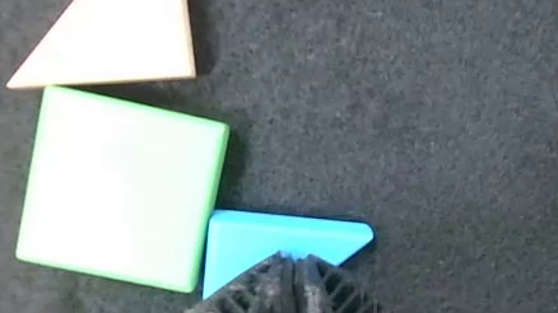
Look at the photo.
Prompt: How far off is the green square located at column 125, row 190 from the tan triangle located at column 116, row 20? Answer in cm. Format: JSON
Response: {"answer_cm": 3.4}

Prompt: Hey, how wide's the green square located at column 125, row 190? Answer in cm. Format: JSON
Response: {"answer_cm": 3.7}

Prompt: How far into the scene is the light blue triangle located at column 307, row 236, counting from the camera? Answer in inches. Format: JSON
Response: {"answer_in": 4.9}

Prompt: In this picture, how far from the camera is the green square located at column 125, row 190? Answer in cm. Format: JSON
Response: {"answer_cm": 11.8}

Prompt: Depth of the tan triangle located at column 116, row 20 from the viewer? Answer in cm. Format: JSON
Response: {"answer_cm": 11.7}

